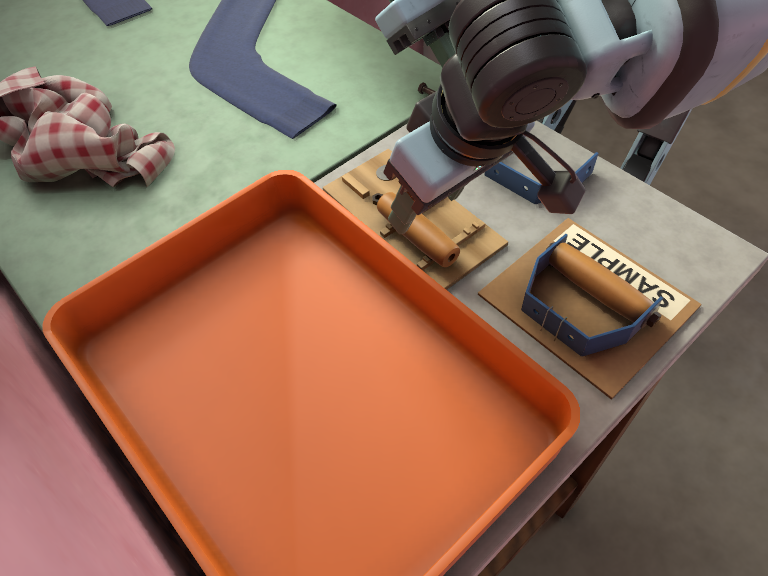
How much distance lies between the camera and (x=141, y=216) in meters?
0.700

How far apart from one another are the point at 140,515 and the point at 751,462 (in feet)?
4.268

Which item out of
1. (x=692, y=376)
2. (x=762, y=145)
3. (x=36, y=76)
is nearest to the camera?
(x=36, y=76)

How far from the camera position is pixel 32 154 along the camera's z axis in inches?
27.36

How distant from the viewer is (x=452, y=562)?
44.9cm

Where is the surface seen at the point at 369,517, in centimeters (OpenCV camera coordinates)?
(-1.2, 18.3, 48.6)

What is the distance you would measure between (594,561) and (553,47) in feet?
3.723

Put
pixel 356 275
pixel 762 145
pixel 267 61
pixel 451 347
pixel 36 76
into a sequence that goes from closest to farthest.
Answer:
pixel 451 347, pixel 356 275, pixel 36 76, pixel 267 61, pixel 762 145

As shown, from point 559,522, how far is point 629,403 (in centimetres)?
81.5

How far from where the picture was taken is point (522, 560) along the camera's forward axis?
1207mm

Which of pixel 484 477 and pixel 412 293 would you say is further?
pixel 412 293

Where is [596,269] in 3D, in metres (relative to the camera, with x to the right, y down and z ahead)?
(0.204, -0.018, 0.585)

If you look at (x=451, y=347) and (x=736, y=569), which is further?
(x=736, y=569)

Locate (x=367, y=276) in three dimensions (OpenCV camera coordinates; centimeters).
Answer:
(-1.7, -1.2, 62.9)

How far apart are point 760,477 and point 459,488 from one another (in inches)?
43.28

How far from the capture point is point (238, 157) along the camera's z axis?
75.3 centimetres

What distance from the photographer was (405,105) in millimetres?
799

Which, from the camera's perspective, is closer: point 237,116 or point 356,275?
point 356,275

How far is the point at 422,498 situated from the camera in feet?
1.617

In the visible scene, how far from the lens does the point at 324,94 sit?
820 millimetres

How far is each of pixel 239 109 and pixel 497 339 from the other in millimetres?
498

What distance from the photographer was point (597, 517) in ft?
4.100

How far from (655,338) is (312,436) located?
0.329 m
